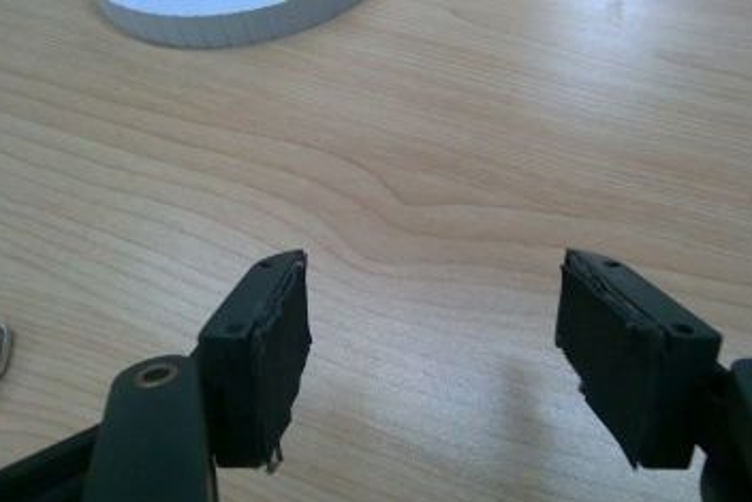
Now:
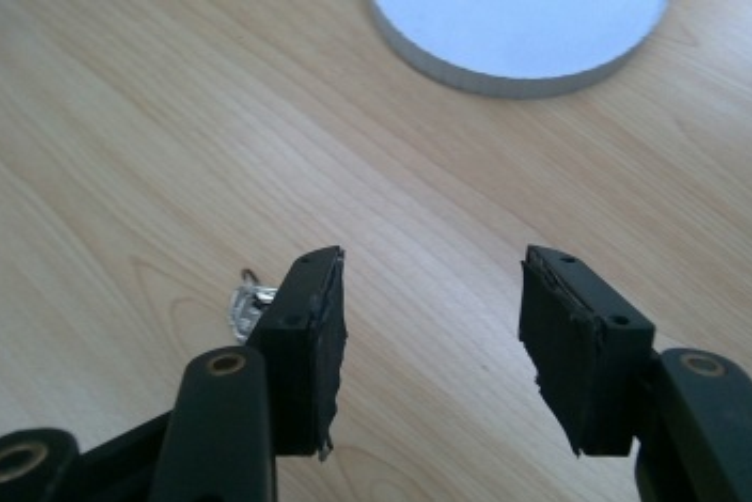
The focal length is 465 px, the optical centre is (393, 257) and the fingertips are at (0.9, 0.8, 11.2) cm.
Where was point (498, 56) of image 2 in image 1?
out of view
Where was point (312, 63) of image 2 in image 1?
[34, 69]
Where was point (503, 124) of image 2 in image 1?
[262, 64]
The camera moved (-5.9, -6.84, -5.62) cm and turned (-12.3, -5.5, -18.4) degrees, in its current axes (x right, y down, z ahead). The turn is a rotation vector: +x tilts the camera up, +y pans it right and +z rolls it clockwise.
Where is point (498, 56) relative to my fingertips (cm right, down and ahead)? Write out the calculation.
In image 1: out of view, so can't triangulate
Depth ≈ 23.4 cm
Right of the camera = (x − centre x) × depth / focal length = (498 − 393) × 23.4 / 465 = 5.3 cm
Down from the camera = (y − centre y) × depth / focal length = (56 − 257) × 23.4 / 465 = -10.1 cm
Offset = (right, down, depth) − fingertips = (5.3, -10.1, 23.4) − (0.9, 0.8, 11.2) = (4.4, -10.9, 12.2) cm
Would the fingertips close on that exact spot? no
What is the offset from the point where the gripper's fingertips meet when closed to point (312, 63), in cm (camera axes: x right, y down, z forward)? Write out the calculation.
In image 1: (34, 69)
Lens distortion: small
With the camera's turn undone = (34, 69) rotated by (12.3, 5.5, 18.4) degrees = (153, -153)
Parallax in y = -153 − 63 = -216 px
Pixels from centre = -153 − 257 = -410 px
Depth = (focal length × move down − pixels from centre × move ahead) / parallax = (465 × (-6.84) − (-410) × (-5.62)) / (-216) = (-3180.6 − 2304.2) / (-216) = -5484.8 / (-216) = 25.4 cm
Right of the camera = (x − centre x) × depth / focal length = (312 − 393) × 25.4 / 465 = -4.4 cm
Down from the camera = (y − centre y) × depth / focal length = (63 − 257) × 25.4 / 465 = -10.6 cm
Offset = (right, down, depth) − fingertips = (-4.4, -10.6, 25.4) − (0.9, 0.8, 11.2) = (-5.3, -11.4, 14.2) cm
Would the fingertips close on that exact spot? no
